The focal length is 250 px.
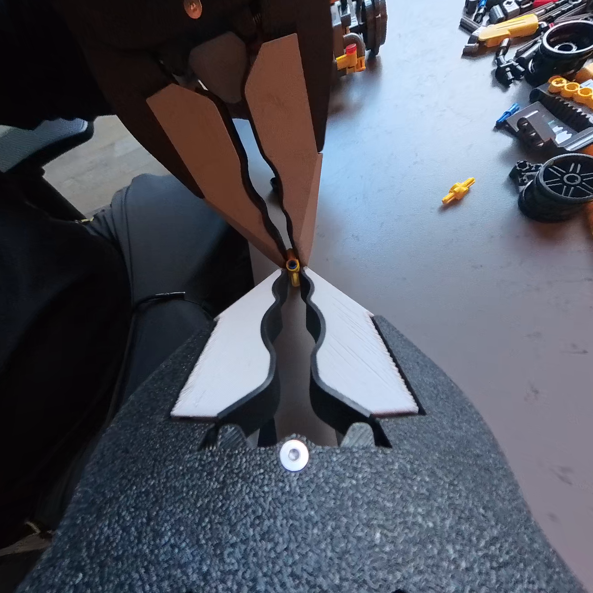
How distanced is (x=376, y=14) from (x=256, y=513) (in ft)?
0.998

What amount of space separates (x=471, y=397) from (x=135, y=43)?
0.679ft

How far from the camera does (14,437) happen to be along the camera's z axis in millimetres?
223

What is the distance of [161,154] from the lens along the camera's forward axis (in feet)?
0.357

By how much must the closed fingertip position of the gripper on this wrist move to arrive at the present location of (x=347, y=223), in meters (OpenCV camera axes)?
(0.037, -0.038, 0.025)

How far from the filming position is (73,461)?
0.259 meters

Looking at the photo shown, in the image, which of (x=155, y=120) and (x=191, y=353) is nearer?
(x=191, y=353)

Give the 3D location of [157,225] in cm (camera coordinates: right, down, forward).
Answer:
(-20.3, -10.3, 36.2)

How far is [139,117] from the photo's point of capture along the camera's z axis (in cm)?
10.2

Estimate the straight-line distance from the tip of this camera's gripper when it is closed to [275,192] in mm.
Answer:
88

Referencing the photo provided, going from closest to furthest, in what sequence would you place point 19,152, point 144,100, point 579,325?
point 144,100, point 579,325, point 19,152

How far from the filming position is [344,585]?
0.037 m

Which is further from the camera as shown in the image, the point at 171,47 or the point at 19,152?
the point at 19,152

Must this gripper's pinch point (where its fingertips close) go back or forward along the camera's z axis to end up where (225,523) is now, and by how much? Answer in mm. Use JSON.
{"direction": "back", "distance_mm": 110}

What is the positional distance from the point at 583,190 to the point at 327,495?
0.189m

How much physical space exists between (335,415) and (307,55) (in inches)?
5.07

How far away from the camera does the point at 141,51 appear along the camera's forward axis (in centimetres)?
9.1

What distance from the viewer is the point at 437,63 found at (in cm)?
20.4

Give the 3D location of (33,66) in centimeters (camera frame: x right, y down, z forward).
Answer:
(-21.8, -19.1, 20.6)

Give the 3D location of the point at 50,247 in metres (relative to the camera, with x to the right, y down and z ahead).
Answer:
(-0.265, -0.053, 0.268)

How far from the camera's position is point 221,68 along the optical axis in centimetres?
11.0

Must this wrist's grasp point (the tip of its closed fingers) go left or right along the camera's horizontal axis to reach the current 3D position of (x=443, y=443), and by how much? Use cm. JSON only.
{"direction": "right", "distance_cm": 3.4}

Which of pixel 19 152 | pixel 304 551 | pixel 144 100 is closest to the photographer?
pixel 304 551

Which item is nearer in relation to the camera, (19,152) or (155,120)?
(155,120)

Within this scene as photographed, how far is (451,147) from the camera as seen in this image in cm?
17.6

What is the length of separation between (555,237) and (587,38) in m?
0.137

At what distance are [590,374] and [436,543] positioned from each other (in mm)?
141
